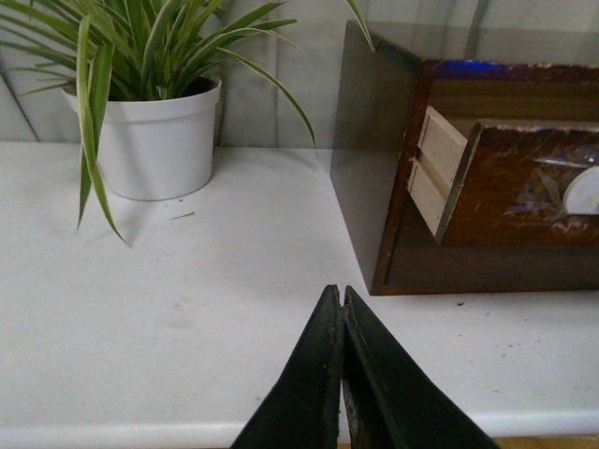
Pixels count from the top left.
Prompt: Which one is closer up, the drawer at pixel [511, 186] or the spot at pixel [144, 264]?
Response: drawer at pixel [511, 186]

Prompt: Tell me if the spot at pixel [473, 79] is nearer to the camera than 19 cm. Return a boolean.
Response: false

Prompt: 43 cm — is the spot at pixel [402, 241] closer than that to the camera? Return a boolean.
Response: true

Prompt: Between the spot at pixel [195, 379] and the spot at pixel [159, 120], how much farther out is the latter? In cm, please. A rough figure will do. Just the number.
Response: 12

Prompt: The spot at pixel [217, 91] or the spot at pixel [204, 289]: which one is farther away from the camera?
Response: spot at pixel [217, 91]

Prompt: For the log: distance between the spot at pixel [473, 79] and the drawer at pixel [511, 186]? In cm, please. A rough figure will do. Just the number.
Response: 9

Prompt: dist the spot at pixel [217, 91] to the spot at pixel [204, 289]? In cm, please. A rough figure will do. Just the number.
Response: 23

